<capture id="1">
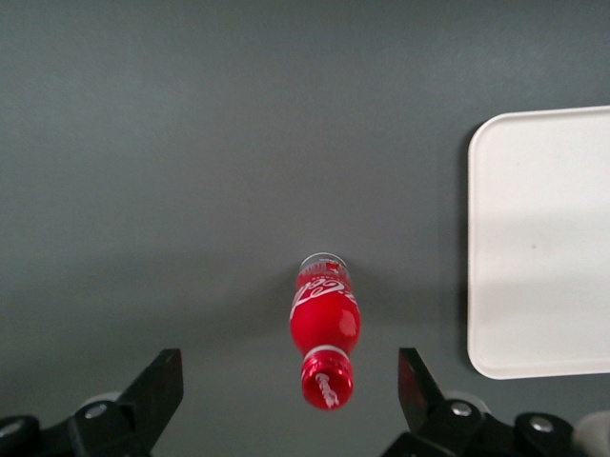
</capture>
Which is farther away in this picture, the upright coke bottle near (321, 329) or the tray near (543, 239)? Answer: Between the upright coke bottle near (321, 329) and the tray near (543, 239), the object deeper in the scene is the tray.
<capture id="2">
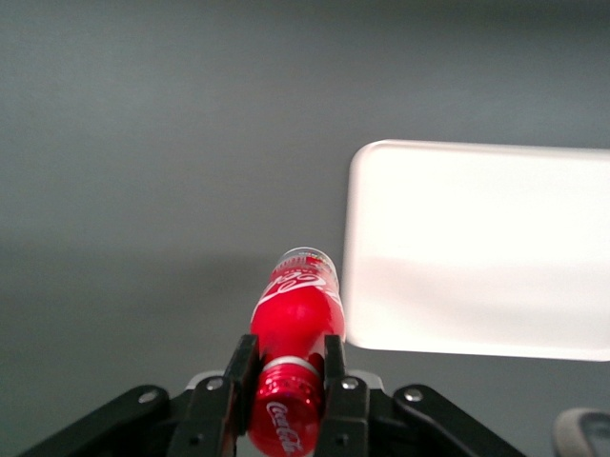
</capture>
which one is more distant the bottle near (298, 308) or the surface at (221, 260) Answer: Depth comparison of the bottle near (298, 308) and the surface at (221, 260): the farther is the surface at (221, 260).
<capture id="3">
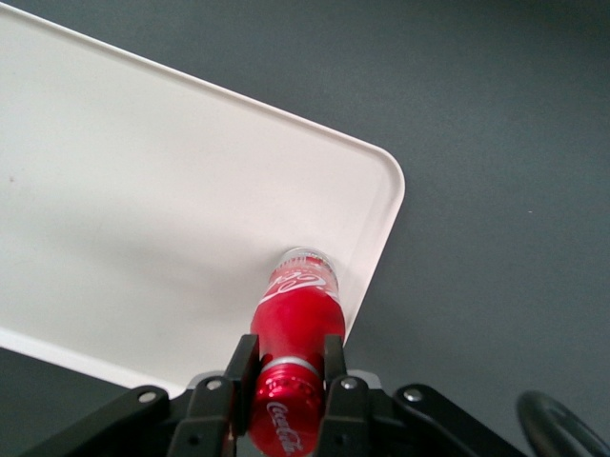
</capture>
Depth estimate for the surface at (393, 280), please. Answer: The distance between the camera and the surface at (393, 280) comes out to 30.4 cm.
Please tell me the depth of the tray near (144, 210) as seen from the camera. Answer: The distance between the camera and the tray near (144, 210) comes out to 30.3 cm.
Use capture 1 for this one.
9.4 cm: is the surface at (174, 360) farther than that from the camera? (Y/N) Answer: Y
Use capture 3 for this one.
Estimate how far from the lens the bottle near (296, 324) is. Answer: The estimated depth of the bottle near (296, 324) from the camera is 15.8 cm.
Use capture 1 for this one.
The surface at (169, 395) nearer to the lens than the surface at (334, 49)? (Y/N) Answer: Y
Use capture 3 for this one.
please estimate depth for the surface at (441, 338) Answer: The range from the camera to the surface at (441, 338) is 31.0 cm.
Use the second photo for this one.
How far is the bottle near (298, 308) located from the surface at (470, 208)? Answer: The bottle near (298, 308) and the surface at (470, 208) sit about 34.8 cm from each other.
